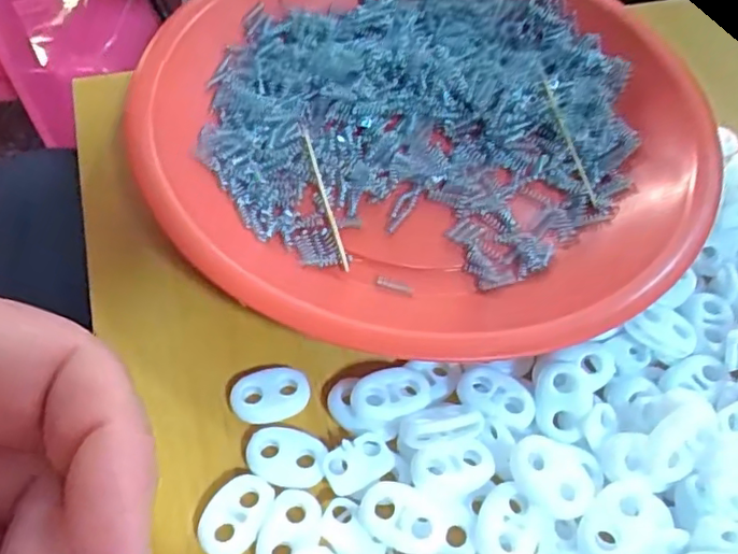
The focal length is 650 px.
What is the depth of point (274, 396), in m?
0.18
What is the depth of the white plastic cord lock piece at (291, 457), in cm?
17.5
